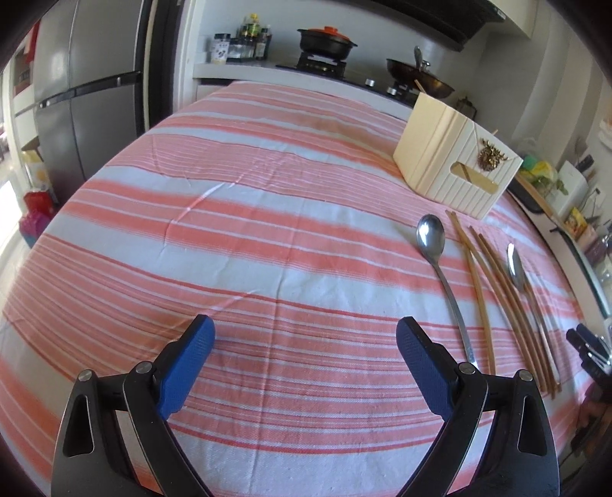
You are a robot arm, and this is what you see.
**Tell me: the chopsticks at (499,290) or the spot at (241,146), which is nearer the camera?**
The chopsticks at (499,290).

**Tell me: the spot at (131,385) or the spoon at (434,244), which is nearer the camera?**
The spot at (131,385).

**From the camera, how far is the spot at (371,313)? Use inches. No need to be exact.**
6 inches.

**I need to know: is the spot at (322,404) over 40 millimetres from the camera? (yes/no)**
Yes.

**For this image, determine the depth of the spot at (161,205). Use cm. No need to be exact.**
16 centimetres.

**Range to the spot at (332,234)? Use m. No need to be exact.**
0.18 metres.

